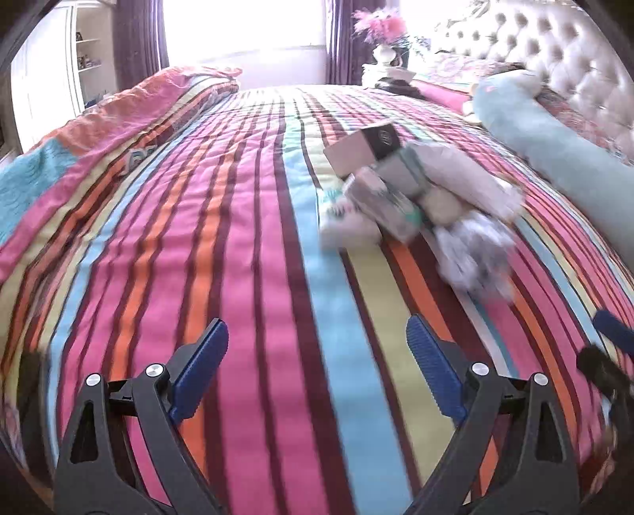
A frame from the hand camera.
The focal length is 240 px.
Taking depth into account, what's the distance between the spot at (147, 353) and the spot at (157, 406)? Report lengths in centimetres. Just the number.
11.8
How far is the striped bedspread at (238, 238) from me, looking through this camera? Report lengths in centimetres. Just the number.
21.8
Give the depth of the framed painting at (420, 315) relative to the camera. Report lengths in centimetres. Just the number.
not in this picture
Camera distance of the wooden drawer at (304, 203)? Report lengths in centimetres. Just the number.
no wooden drawer in view
